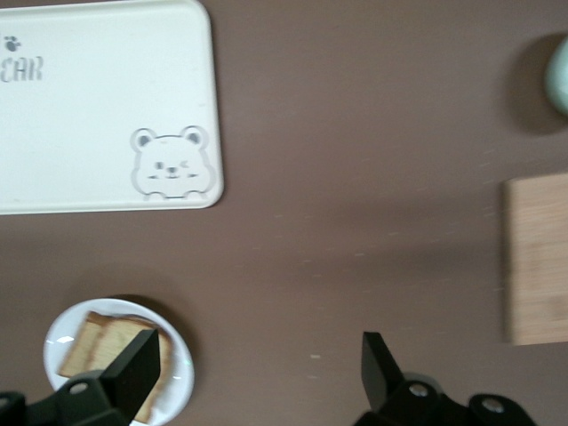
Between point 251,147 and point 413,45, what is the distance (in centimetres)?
24.3

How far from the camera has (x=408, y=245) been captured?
477 millimetres

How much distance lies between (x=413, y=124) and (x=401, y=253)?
17.6 centimetres

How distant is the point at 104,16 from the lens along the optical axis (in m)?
0.447

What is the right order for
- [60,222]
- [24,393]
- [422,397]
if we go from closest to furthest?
[422,397] < [60,222] < [24,393]

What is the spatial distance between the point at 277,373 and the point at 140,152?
38.8 centimetres

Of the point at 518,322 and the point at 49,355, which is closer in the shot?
the point at 518,322

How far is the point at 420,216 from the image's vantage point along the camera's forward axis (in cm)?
46.7

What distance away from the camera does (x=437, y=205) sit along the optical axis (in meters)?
0.463

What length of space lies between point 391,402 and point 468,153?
42.7cm

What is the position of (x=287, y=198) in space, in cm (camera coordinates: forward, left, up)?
(47.7, -0.5, 2.0)

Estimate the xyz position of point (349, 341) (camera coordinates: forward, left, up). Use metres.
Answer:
(0.512, -0.099, -0.192)

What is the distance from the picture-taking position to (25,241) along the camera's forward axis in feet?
1.709

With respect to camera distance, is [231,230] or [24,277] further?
[24,277]

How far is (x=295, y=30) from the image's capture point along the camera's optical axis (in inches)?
17.10

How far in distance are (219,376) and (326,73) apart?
0.478 m

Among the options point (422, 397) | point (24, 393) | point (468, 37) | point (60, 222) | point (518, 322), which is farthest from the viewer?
point (24, 393)

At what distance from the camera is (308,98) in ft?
1.473

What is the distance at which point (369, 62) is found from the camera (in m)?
0.435

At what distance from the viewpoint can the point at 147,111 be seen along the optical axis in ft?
1.529

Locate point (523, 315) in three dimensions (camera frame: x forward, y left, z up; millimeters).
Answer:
(471, -333, -143)

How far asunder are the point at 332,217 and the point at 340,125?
0.124 metres
